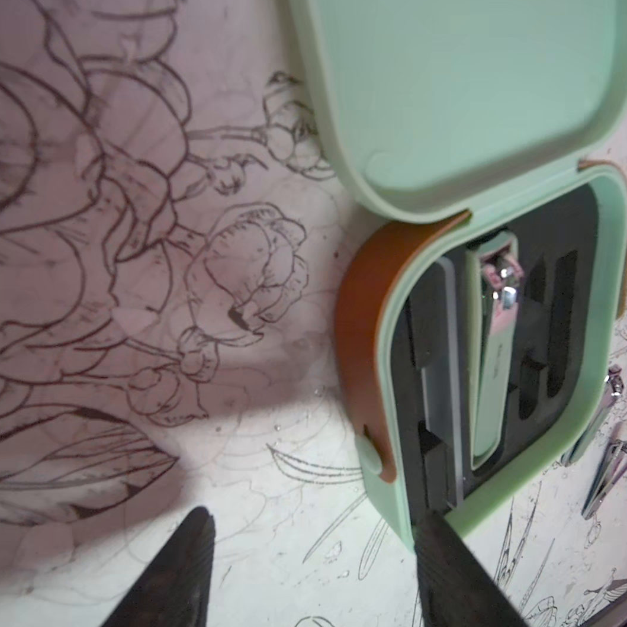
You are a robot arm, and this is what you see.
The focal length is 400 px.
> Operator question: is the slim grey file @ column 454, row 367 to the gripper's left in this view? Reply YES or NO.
NO.
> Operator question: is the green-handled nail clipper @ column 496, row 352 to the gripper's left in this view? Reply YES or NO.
NO.
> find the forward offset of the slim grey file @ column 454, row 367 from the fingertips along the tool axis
3.4 cm along the approach axis.
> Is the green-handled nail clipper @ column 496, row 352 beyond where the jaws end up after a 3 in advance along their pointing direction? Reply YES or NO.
NO.
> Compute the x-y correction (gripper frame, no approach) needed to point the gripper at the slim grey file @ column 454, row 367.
In the tool frame, pointing the fingers straight at the slim grey file @ column 454, row 367 calls for a shift of 4.0 cm right and 2.1 cm up.
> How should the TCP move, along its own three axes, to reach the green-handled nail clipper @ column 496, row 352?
Go 5.4 cm right, 2.2 cm up and 4.0 cm forward.
